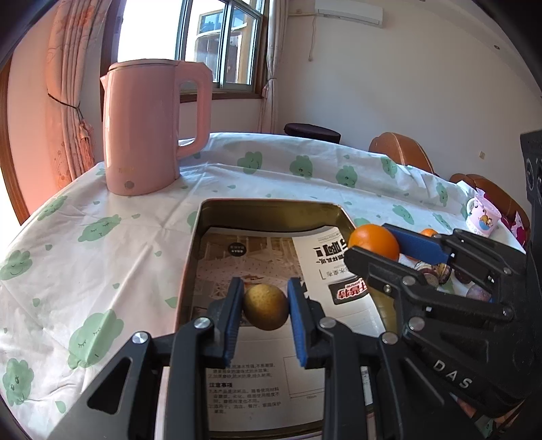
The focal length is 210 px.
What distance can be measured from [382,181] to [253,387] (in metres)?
0.420

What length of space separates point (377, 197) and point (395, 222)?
0.082 m

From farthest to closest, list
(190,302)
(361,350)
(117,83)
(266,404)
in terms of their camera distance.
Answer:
(117,83)
(190,302)
(266,404)
(361,350)

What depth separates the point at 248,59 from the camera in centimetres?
162.4

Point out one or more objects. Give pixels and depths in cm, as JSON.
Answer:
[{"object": "small yellow-brown fruit", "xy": [265, 306], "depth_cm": 10.0}]

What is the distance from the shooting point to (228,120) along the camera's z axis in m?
1.606

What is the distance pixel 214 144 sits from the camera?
0.371 m

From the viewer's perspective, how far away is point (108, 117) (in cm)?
20.5

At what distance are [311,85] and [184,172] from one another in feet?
7.738

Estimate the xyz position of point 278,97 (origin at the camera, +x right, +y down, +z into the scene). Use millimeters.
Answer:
(160, -1625, 2124)

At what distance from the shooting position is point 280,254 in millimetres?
212

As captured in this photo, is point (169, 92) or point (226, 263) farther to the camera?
point (169, 92)

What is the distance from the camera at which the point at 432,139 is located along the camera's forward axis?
1.700 m

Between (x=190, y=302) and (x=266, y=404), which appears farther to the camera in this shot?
(x=190, y=302)

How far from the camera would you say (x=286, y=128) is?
1.902 m

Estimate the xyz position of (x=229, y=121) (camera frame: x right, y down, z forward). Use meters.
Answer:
(-0.314, -0.975, 1.628)

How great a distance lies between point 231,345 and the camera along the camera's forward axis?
7.3cm

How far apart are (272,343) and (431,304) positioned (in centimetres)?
11.0
